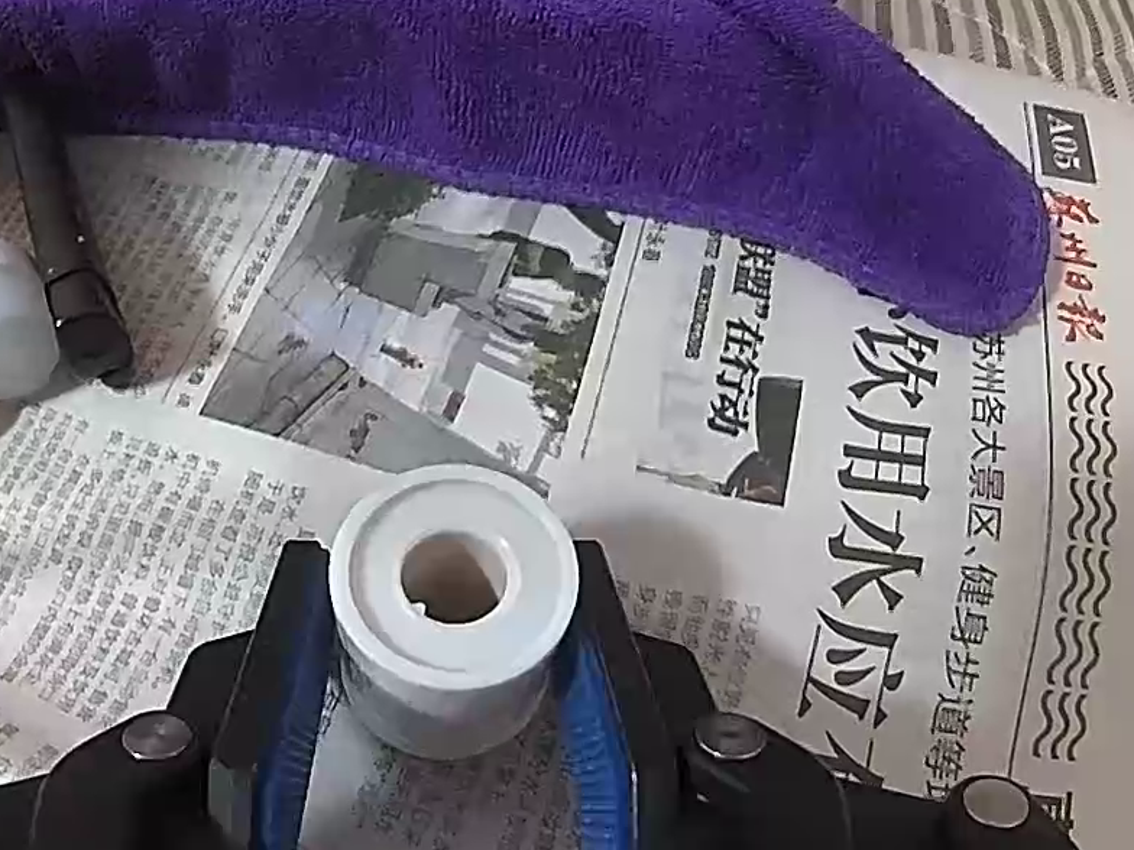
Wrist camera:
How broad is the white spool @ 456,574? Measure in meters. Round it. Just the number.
0.03

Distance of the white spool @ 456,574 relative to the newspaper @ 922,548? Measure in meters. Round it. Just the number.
0.07

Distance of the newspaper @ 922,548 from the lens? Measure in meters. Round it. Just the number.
0.12

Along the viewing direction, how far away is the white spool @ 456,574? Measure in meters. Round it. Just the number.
0.11

